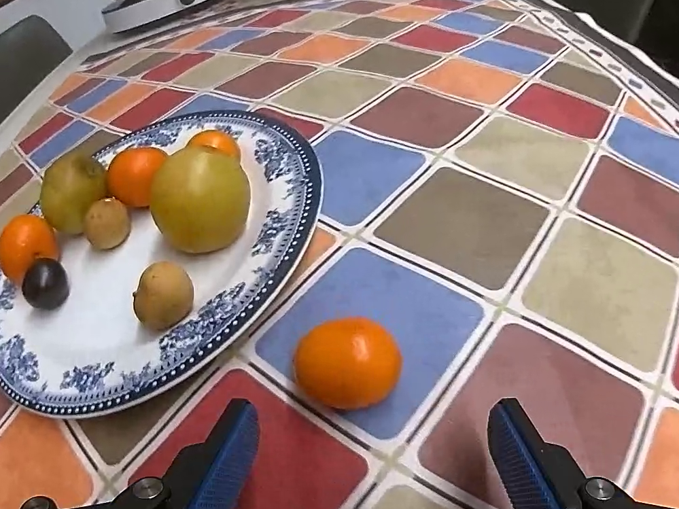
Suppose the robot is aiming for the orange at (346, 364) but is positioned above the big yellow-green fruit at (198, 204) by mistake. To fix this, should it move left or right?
Right.

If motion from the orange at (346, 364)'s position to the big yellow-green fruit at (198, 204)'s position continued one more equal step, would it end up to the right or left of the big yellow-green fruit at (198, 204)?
Left.

